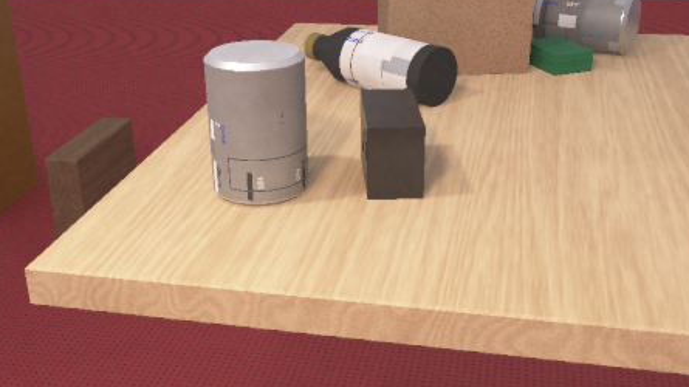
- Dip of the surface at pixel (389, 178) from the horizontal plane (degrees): 90
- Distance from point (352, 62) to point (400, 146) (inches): 11
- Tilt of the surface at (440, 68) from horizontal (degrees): 90
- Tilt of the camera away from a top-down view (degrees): 66
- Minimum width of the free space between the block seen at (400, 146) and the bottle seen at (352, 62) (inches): 4
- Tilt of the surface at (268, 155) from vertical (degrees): 0
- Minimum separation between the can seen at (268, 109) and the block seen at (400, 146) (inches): 2
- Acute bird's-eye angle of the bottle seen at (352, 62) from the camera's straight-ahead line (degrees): 44
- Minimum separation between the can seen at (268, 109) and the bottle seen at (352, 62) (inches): 7
